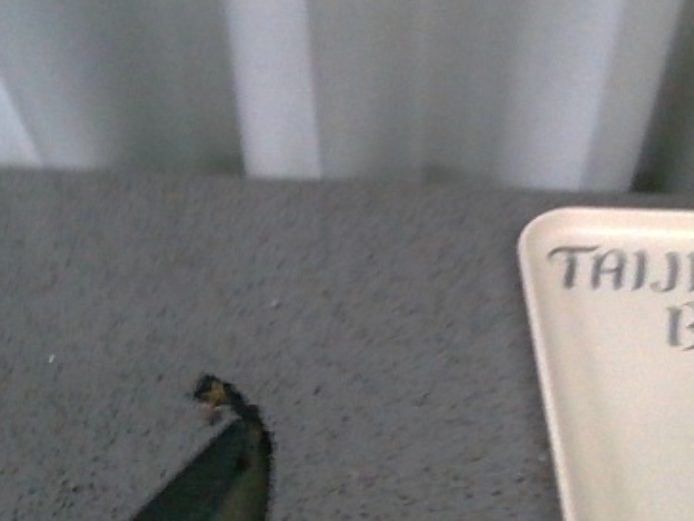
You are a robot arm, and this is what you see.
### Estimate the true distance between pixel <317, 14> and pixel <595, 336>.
~0.207 m

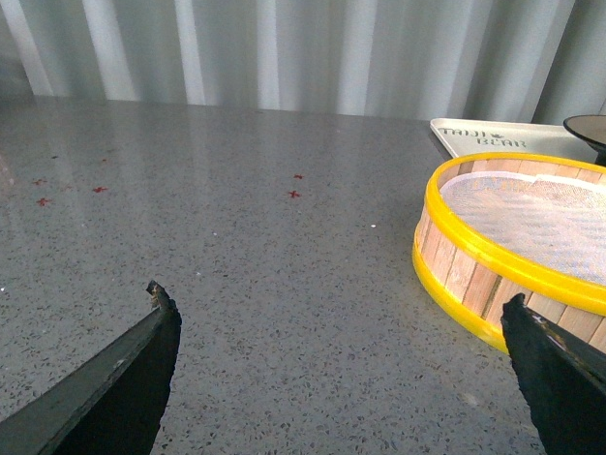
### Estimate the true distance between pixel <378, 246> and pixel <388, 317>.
~0.089 m

